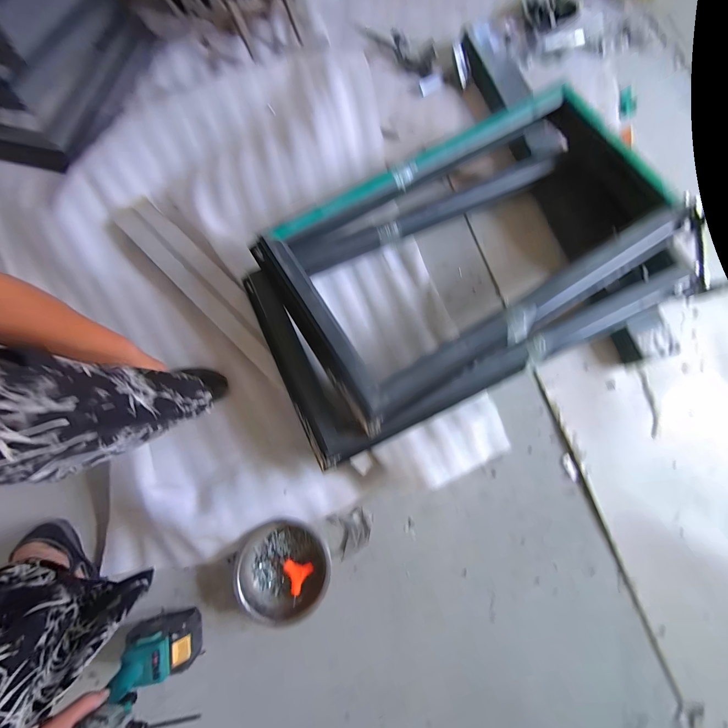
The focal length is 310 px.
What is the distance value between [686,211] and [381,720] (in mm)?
1240

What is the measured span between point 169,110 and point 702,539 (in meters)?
1.627

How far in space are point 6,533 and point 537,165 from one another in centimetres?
145.4

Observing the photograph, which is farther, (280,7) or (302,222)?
(280,7)

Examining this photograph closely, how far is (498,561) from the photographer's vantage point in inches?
26.75

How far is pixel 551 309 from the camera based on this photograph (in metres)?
0.640

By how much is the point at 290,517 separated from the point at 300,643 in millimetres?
291

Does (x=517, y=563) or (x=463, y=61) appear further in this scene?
(x=463, y=61)

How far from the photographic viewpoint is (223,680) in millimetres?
645

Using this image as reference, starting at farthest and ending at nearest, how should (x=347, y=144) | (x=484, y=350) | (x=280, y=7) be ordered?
1. (x=280, y=7)
2. (x=347, y=144)
3. (x=484, y=350)

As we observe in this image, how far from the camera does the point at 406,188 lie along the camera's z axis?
2.266 feet

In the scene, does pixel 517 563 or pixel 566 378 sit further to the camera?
pixel 566 378

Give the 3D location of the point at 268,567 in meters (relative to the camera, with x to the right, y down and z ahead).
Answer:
(-0.199, 0.423, 0.645)

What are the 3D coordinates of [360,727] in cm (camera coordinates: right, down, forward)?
(-0.6, 69.1, 58.9)

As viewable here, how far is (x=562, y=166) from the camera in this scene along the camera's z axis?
788 mm

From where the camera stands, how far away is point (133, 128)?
0.800m

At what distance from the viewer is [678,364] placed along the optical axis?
79.8 centimetres

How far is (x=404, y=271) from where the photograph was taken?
82.1cm

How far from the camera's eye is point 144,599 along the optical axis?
0.641m

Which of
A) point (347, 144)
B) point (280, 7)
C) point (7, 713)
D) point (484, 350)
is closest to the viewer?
point (7, 713)

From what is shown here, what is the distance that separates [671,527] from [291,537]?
2.771 ft

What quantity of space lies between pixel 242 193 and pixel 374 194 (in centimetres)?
51.7

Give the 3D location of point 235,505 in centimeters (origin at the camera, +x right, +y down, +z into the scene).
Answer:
(-25.7, 28.3, 61.9)
